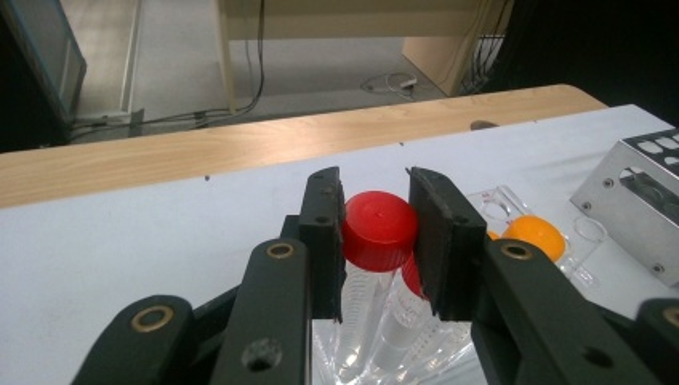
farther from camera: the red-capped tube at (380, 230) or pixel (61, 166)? Pixel (61, 166)
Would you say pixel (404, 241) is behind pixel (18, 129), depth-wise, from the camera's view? No
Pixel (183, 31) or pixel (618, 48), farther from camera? Pixel (183, 31)
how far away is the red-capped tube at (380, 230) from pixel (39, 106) 140 centimetres
